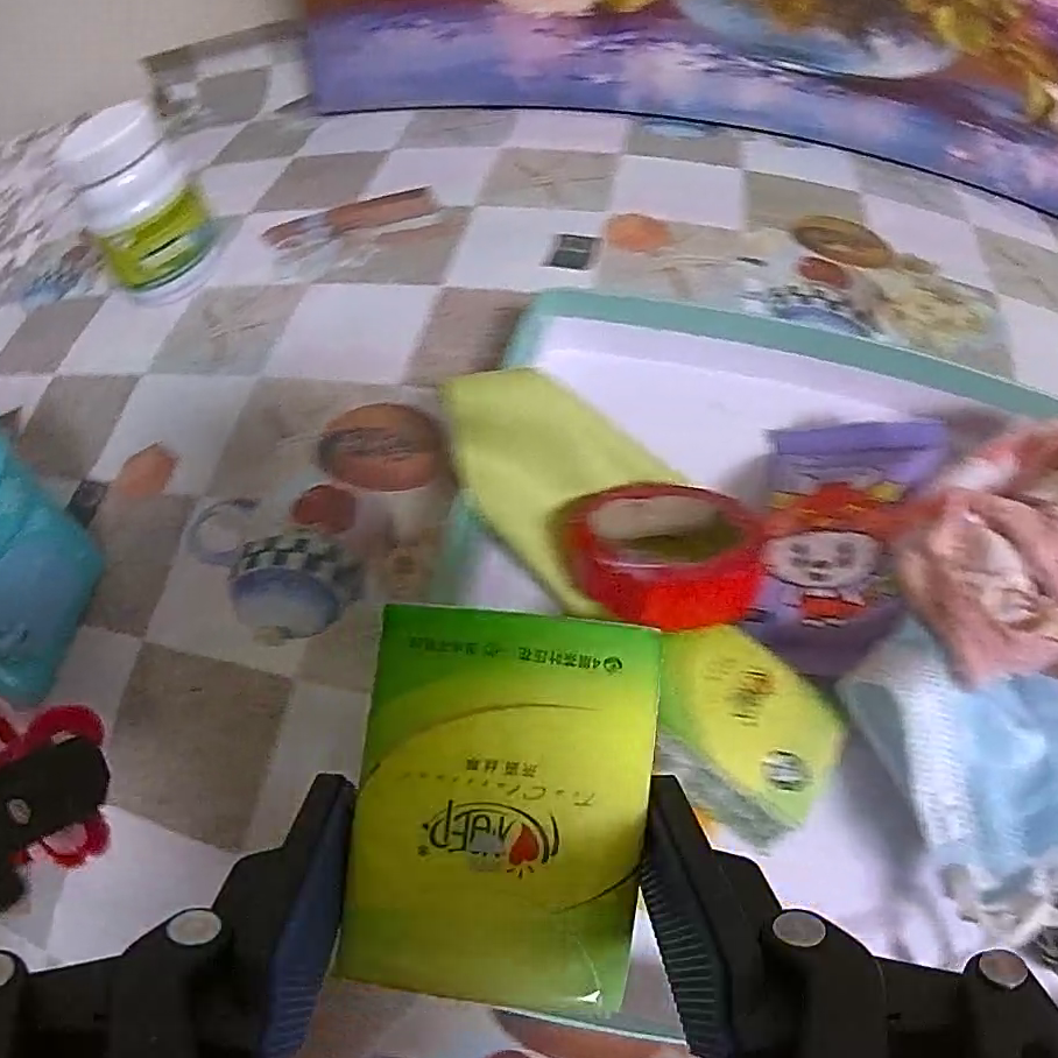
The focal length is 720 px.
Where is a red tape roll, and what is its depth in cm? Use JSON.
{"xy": [660, 550], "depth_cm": 18.6}
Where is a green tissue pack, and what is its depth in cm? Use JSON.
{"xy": [502, 809], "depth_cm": 10.4}
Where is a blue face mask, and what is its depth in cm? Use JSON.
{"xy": [997, 774], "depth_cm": 14.7}
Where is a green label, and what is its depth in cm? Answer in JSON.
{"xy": [156, 242], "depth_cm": 28.6}
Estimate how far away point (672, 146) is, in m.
0.331
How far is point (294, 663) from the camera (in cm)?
23.3
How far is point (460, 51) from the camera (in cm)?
34.1
